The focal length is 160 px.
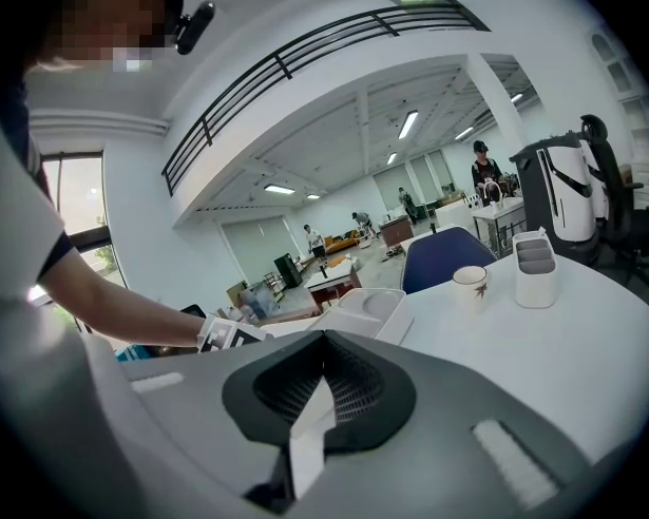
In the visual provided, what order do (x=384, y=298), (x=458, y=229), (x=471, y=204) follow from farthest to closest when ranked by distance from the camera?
(x=471, y=204)
(x=458, y=229)
(x=384, y=298)

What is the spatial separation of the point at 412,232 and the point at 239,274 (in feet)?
14.397

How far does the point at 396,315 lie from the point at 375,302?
0.248ft

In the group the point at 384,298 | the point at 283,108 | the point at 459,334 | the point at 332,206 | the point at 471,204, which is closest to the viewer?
the point at 459,334

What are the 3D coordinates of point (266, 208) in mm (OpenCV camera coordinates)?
(-2010, -1760, 5162)

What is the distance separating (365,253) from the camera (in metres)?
4.715

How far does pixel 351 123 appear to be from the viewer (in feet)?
7.327

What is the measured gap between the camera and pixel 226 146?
1595 mm

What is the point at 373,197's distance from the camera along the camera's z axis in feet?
16.758

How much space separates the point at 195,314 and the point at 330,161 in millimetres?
4034

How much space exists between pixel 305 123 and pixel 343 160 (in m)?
2.166

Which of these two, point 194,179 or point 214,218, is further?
point 214,218

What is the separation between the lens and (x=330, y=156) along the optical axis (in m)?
3.295

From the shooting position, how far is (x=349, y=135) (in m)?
2.624

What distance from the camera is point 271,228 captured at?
522.0cm

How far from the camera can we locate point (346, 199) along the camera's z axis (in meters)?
5.339

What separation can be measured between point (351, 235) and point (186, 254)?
4.819 metres

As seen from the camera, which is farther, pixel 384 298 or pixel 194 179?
pixel 194 179

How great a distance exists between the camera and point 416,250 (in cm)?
69.9

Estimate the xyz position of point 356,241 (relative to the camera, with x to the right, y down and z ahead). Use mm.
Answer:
(1122, -652, 5535)

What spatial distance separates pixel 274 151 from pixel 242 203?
211.0 cm

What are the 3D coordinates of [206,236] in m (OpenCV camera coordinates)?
(-2.587, -0.477, 3.003)

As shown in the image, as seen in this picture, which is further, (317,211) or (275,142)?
(317,211)
